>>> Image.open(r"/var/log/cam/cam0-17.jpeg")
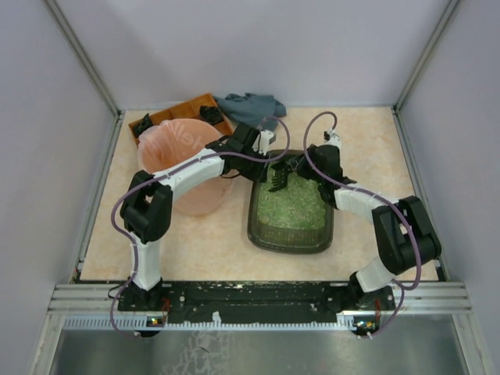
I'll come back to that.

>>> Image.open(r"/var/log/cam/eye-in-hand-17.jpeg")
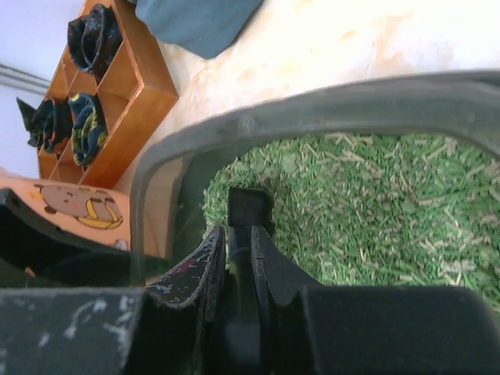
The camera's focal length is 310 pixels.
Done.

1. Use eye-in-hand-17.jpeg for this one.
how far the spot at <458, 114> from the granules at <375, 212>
Approximately 0.116 metres.
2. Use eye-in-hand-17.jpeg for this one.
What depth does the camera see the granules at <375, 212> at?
That's 0.191 metres.
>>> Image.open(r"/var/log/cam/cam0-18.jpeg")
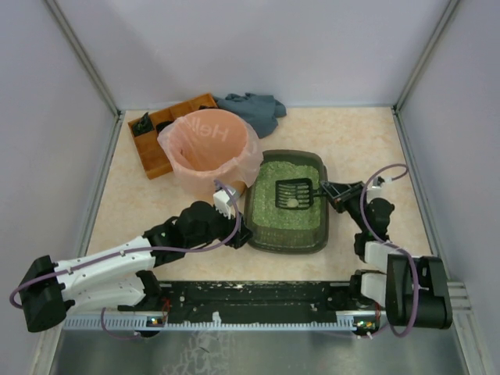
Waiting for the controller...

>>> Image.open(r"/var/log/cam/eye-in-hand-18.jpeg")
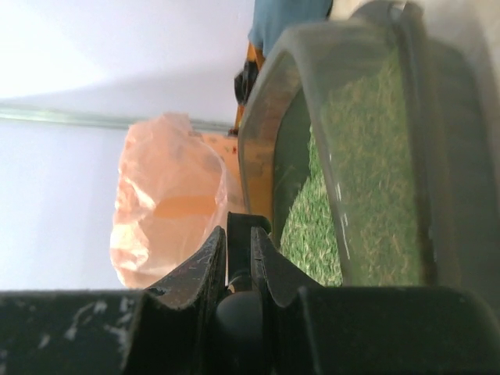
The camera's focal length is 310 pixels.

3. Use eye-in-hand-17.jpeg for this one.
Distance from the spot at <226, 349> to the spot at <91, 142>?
Approximately 0.381 metres.
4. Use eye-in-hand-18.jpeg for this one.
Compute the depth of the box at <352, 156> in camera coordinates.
Approximately 0.144 metres.
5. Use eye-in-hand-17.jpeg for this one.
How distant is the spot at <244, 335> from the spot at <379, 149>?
Around 0.150 metres.
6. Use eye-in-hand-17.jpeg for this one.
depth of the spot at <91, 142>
0.388 metres from the camera.
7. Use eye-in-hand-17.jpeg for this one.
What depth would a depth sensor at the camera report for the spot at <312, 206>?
0.219 metres.
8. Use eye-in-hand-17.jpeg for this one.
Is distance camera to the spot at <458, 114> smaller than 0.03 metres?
no
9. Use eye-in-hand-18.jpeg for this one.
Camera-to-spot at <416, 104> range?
0.145 metres, roughly.
